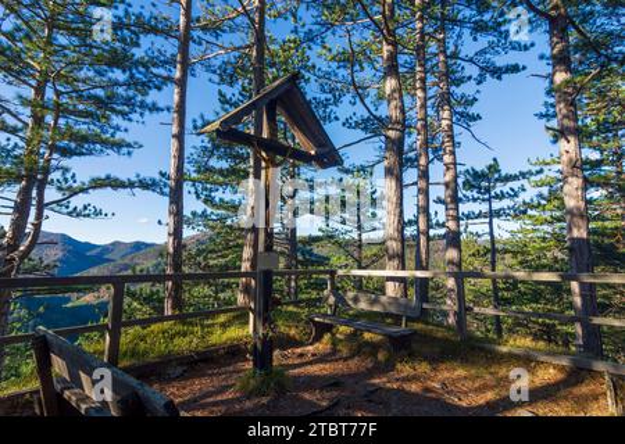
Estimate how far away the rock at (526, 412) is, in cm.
394.9
